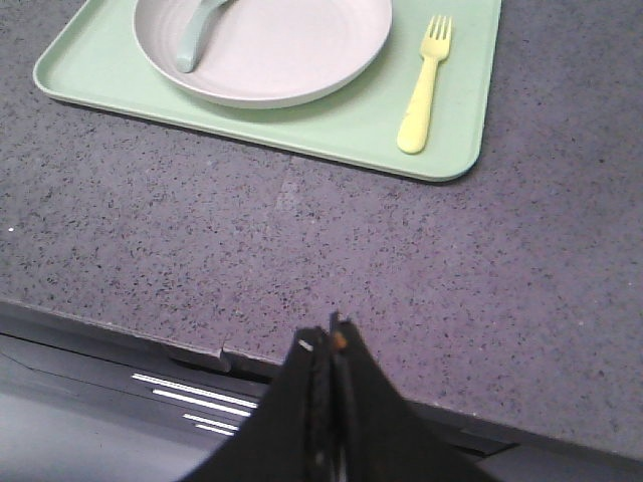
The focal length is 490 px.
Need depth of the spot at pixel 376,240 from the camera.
34.9 cm

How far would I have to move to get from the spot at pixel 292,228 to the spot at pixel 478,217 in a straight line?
13.4 cm

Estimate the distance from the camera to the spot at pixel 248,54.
44.5 cm

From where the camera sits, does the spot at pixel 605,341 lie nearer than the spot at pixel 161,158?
Yes

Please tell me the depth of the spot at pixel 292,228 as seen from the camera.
35.4 cm

